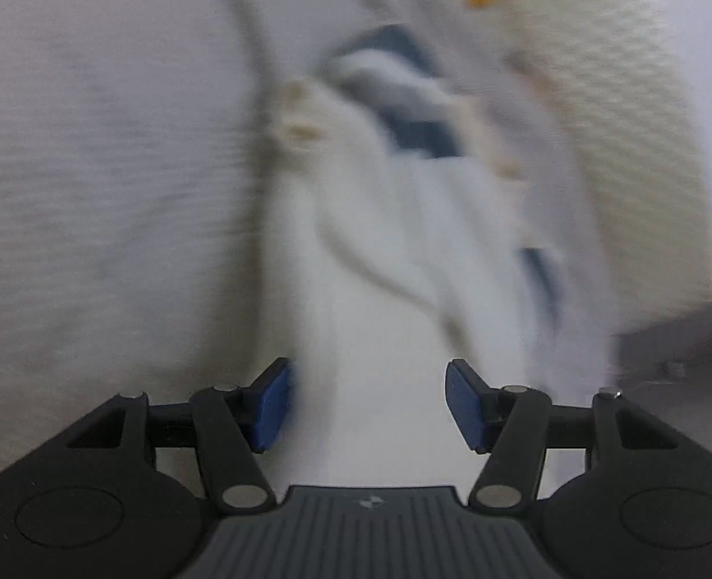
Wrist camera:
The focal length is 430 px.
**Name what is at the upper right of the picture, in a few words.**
cream textured fabric or padding

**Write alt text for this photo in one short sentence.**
A black gripper with blue pads reaches toward a crumpled white cloth with dark patches on a grey fabric surface.

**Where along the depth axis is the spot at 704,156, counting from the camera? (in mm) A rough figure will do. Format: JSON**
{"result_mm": 846}

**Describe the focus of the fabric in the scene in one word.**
Blurry

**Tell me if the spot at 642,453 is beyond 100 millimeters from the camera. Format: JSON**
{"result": false}

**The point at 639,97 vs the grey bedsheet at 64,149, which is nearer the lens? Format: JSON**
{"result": "grey bedsheet"}

